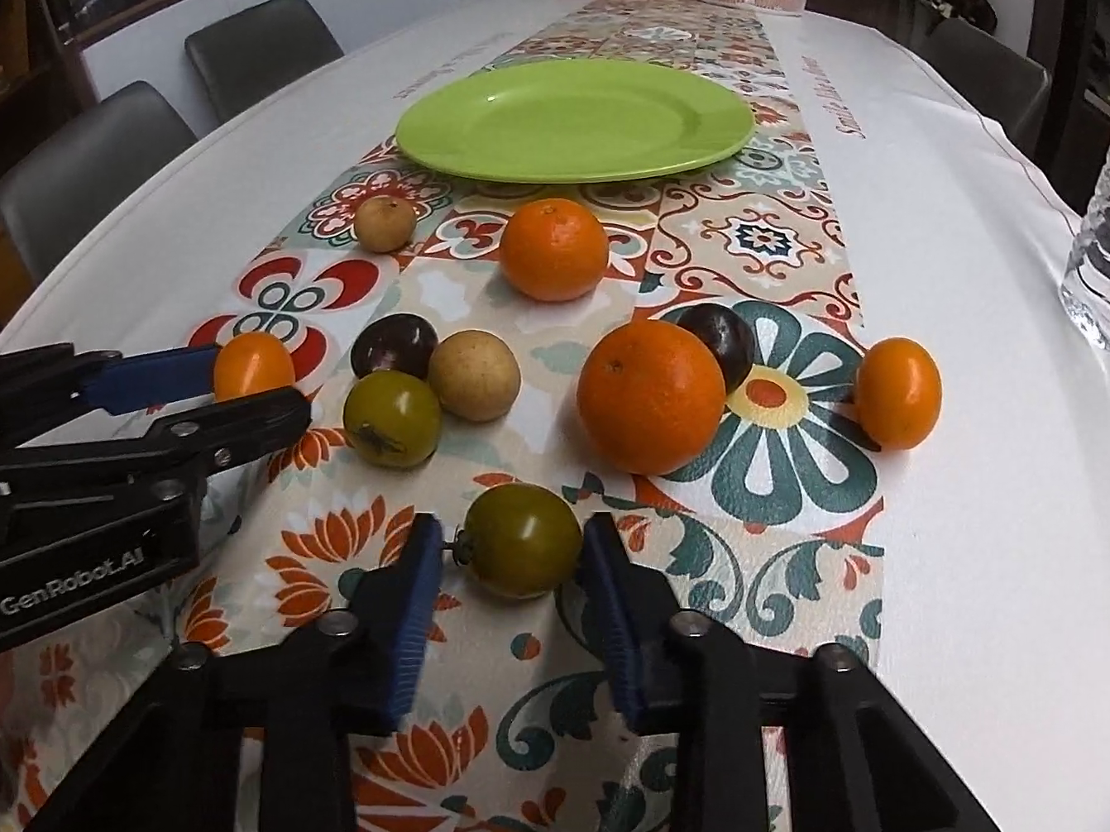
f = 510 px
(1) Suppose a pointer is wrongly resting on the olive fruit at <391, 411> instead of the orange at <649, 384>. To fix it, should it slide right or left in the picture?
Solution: Right.
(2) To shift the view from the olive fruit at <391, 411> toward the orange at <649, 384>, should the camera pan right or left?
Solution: Right.
